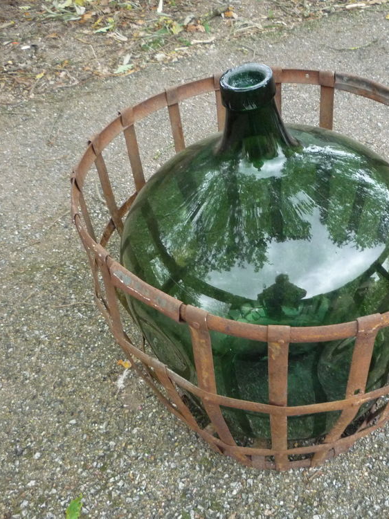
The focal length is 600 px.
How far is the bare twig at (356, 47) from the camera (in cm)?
217.8
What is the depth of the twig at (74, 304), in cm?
129.7
